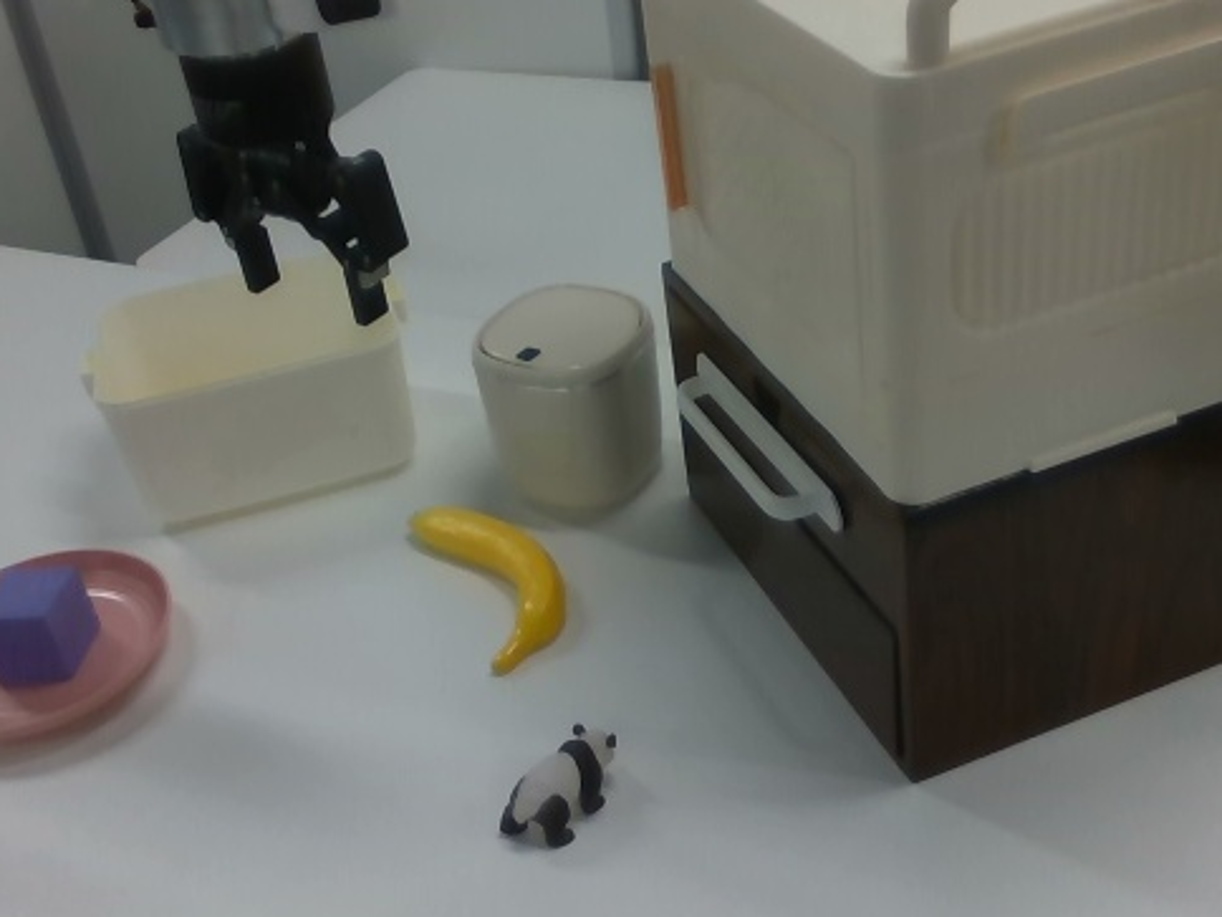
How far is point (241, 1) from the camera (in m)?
0.770
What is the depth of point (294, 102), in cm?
81.4
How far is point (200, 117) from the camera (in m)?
0.824
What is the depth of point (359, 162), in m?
0.822
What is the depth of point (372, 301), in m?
0.871
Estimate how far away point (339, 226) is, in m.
0.854
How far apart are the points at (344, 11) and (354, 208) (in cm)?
10.3
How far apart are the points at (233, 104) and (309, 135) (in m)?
0.043
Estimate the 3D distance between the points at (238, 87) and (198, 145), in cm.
9.6
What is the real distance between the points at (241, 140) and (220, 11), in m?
0.073
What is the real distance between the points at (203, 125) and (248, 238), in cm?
10.4
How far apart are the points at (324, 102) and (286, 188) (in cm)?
5.2
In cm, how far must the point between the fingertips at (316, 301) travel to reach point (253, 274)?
4.6
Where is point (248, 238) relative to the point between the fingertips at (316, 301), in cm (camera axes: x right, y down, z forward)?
-4.1, -3.8, 0.2
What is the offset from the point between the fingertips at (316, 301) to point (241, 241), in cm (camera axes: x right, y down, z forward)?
-4.5, -3.6, -0.1
